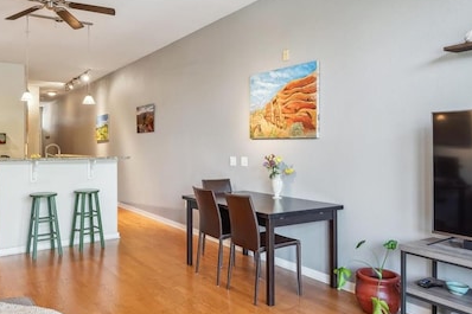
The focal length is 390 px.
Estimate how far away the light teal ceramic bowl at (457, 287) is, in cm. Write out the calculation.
Endpoints: (445, 283), (469, 288)
Real span: about 15.9 cm
Apparent span = sqrt((469 - 445)^2 + (288 - 283)^2) = 25 px
Distance from the camera = focal length * real span / apparent span = 390 * 15.9 / 25 = 248.0 cm
